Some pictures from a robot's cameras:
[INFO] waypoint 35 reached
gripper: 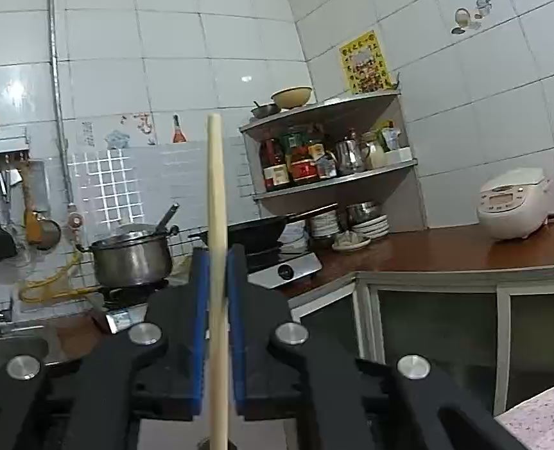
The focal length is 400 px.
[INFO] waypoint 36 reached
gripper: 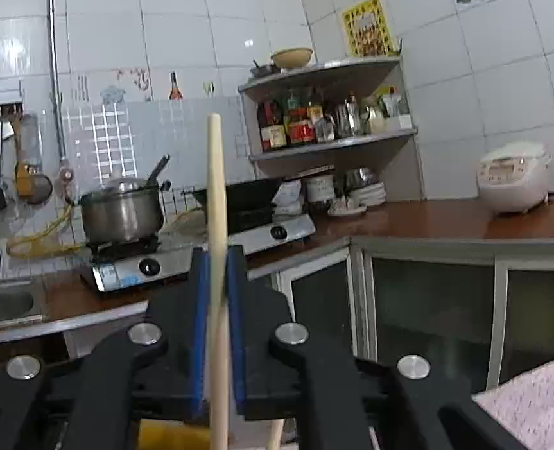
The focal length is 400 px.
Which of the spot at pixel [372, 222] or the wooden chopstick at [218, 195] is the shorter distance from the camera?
The wooden chopstick at [218, 195].
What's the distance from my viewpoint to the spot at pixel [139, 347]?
8 centimetres.
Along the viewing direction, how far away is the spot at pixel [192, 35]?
155 centimetres.
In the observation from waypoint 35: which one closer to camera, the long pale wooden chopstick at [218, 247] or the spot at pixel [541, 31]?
The long pale wooden chopstick at [218, 247].
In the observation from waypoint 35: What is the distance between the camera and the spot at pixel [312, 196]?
186 centimetres.
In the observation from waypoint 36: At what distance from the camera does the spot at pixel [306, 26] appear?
194 centimetres.
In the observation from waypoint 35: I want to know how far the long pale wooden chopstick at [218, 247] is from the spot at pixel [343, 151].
159 centimetres.
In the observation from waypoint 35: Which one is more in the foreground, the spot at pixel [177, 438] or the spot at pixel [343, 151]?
The spot at pixel [177, 438].
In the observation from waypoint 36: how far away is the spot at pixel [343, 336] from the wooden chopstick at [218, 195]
128 centimetres.
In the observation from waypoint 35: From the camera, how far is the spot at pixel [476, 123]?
140 centimetres.
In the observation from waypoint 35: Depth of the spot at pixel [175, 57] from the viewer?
159 centimetres.
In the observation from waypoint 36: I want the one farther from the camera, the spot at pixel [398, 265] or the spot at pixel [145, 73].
The spot at pixel [145, 73].
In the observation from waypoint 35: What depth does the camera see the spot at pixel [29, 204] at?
117 centimetres.
